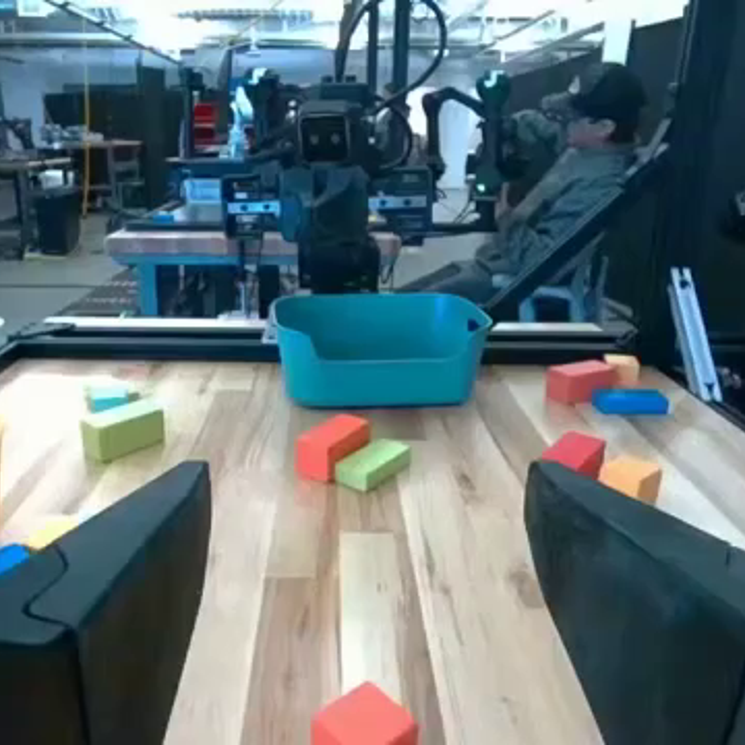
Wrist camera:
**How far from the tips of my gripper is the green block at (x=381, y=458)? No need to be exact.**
40 cm

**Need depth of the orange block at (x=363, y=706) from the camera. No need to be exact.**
27 cm

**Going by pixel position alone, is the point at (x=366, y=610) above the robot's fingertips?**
no

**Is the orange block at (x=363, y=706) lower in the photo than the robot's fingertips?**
yes

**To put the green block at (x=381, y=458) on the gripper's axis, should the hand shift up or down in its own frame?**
down

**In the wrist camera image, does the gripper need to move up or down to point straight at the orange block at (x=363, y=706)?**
down

